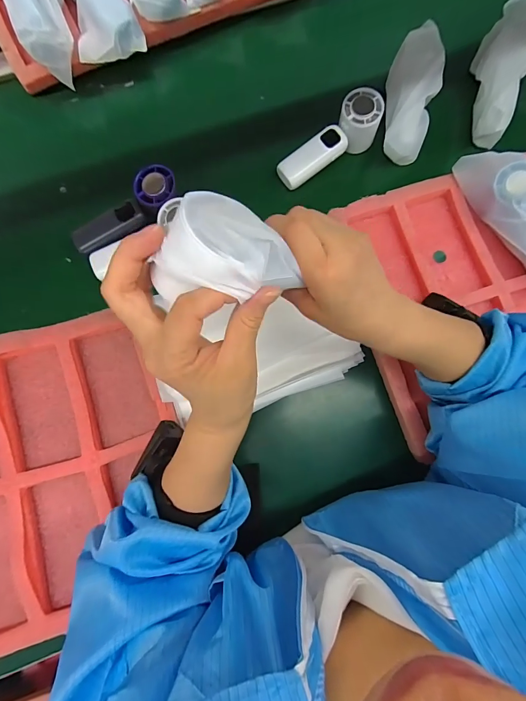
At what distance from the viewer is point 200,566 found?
0.961 ft

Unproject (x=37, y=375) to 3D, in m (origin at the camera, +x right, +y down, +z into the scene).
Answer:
(-0.278, 0.031, 0.406)

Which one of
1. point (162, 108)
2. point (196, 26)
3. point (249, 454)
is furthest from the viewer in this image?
point (162, 108)

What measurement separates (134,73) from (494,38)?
520 millimetres

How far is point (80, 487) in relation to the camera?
39.2cm

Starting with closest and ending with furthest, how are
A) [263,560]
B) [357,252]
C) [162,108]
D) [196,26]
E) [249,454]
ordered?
[357,252] → [263,560] → [249,454] → [196,26] → [162,108]

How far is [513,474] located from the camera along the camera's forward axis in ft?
0.781

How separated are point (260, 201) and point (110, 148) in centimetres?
27.5

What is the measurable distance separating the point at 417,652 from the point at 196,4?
29.11 inches

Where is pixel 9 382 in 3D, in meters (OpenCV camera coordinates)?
(-0.310, 0.039, 0.403)

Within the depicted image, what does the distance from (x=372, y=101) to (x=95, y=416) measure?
0.530 metres

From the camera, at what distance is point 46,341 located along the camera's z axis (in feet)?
1.320

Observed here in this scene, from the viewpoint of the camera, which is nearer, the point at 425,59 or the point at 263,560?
the point at 263,560

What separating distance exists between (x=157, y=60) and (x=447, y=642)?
0.737 metres

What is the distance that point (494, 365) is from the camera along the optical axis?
303mm

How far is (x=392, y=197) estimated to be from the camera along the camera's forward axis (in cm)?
42.9

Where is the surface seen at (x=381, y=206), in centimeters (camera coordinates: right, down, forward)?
(15.5, -18.8, 43.0)

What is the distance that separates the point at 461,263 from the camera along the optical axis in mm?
432

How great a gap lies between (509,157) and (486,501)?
40.5cm

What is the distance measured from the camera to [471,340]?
0.316 meters

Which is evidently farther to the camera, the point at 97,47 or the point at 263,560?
the point at 97,47

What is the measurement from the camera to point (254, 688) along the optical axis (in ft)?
0.560

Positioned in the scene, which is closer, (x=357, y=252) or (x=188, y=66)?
(x=357, y=252)
